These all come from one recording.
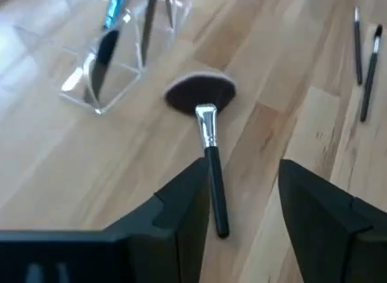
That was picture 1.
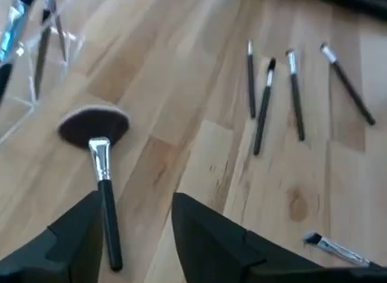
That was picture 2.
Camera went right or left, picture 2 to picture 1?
left
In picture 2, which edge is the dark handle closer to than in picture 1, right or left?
left
